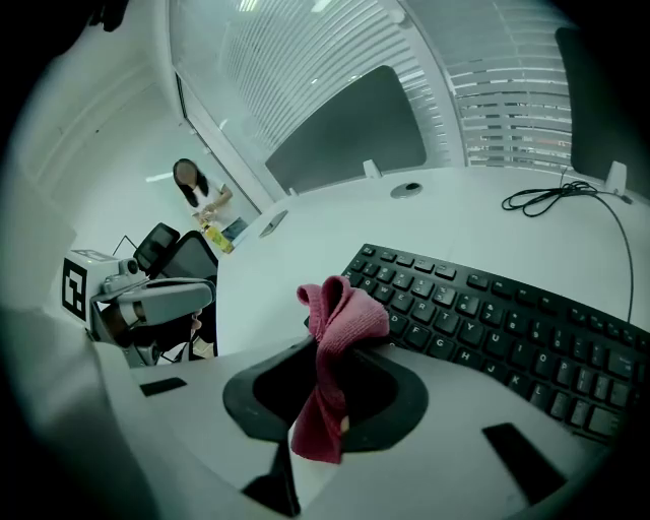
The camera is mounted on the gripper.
Operator: what depth is point (400,319) at
Robot: around 11.2 centimetres
Operator: In three-dimensional space, how far apart are point (247,128) and point (400,319)?
Robot: around 108.3 centimetres
Operator: point (247,128) further than 40 centimetres from cam
Return a boolean.
Robot: true
Operator: What distance separates point (345,300) from the camera?
Robot: around 10.6 centimetres
Operator: Work out how far point (335,243) is from the camera's viewpoint.
Robot: around 28.1 centimetres
Operator: What depth does the camera see point (424,229) at?
Robot: around 19.2 centimetres
Operator: Camera distance of point (282,192)?
Robot: around 97.1 centimetres
Operator: How far from the camera would you say point (213,166) is?
Robot: around 144.4 centimetres
